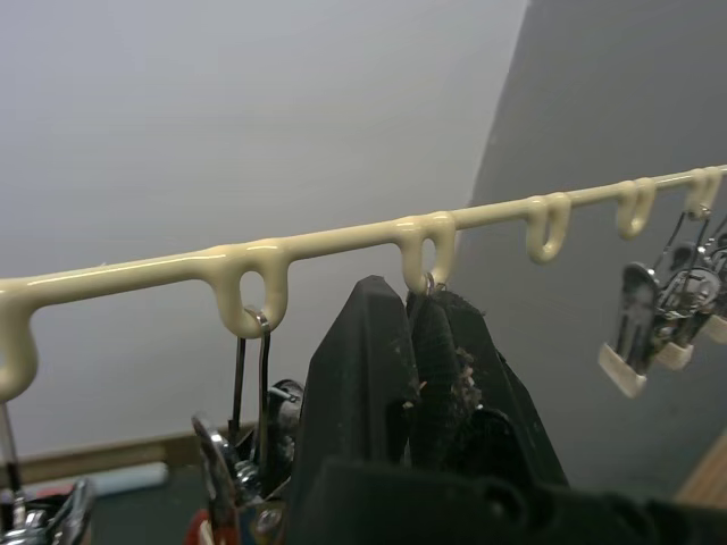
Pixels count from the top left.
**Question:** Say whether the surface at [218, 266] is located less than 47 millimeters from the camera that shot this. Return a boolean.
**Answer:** false

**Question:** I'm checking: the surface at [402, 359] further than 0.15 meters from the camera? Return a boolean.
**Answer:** false

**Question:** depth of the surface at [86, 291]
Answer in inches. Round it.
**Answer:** 3 inches

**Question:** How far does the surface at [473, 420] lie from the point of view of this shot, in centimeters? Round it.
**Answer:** 6 centimeters

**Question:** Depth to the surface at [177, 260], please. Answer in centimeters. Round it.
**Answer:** 9 centimeters

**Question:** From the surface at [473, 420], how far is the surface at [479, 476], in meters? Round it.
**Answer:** 0.01 meters

